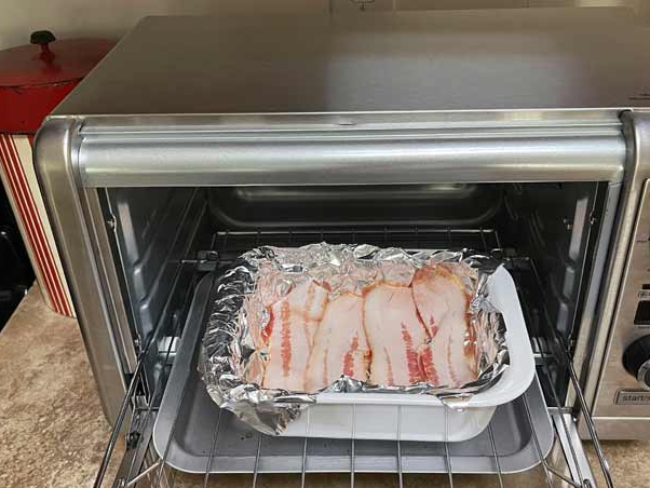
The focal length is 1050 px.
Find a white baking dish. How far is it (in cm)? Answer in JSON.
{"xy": [427, 407], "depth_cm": 69.6}
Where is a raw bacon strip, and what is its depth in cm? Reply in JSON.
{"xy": [444, 327], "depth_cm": 78.4}
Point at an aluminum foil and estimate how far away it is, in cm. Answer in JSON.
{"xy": [337, 278], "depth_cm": 82.1}
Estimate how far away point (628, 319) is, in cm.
70.4
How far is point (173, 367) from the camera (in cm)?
76.3
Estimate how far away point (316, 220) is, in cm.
90.8
